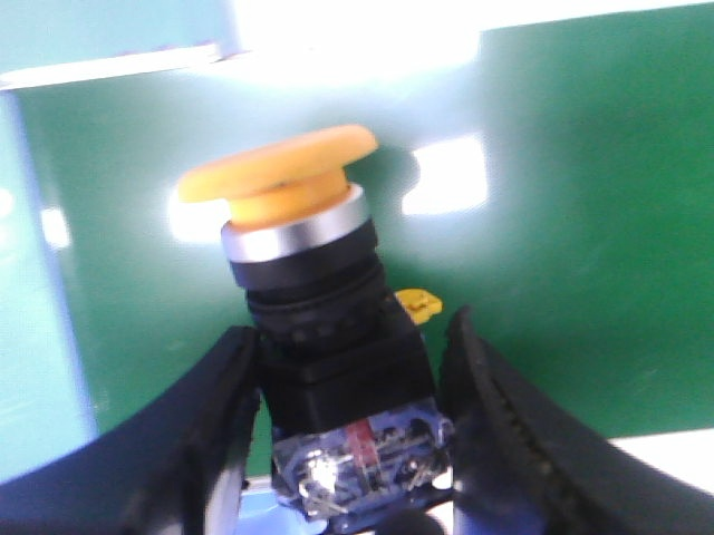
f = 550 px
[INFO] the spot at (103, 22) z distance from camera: 0.192 m
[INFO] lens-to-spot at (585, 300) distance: 0.190 m
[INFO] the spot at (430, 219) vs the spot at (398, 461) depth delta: 0.074 m
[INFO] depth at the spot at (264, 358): 0.114 m
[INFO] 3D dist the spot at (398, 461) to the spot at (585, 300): 0.107 m
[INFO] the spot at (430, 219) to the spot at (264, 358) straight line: 0.092 m
